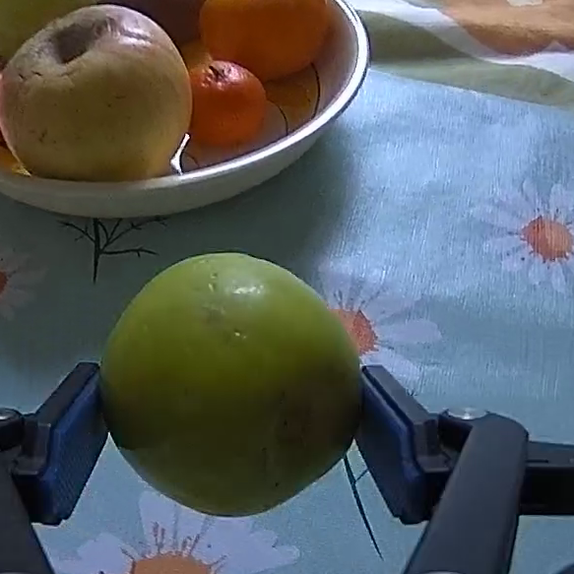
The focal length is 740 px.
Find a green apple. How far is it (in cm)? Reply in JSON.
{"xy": [230, 377], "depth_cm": 11.1}
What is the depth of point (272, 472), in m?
0.11
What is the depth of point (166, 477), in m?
0.12
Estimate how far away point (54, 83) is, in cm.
23.6
